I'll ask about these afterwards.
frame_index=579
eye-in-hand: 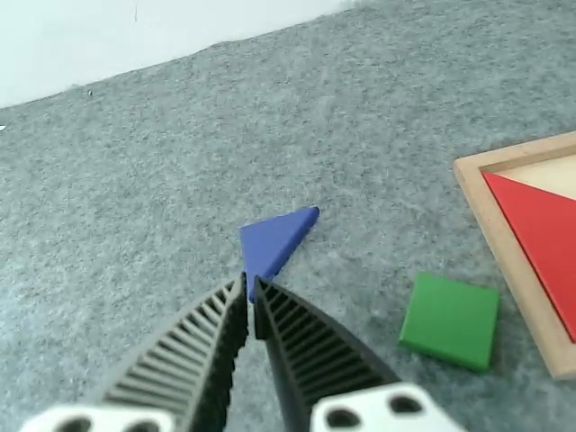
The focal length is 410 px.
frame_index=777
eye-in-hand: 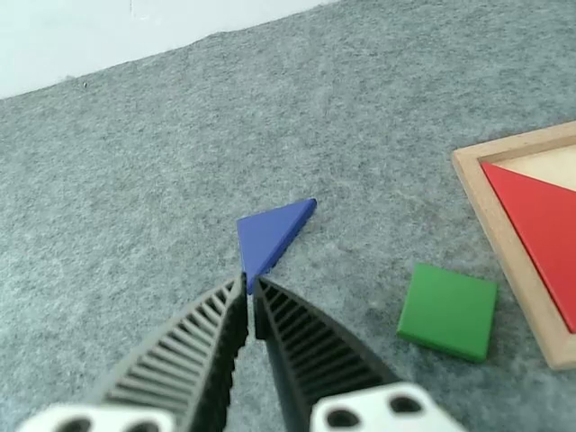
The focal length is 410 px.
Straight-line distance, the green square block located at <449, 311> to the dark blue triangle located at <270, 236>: 9 centimetres.
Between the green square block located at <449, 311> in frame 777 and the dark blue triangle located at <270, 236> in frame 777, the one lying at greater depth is the dark blue triangle.
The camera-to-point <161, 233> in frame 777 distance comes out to 24 centimetres.
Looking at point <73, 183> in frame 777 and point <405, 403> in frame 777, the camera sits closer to point <405, 403> in frame 777.
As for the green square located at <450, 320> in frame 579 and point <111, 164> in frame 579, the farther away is point <111, 164> in frame 579.
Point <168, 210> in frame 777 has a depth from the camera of 25 centimetres.
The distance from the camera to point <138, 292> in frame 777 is 22 centimetres.
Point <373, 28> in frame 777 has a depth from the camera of 31 centimetres.
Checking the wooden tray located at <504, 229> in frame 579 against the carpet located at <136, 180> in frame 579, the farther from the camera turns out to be the carpet.
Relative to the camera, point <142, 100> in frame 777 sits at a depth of 32 centimetres.
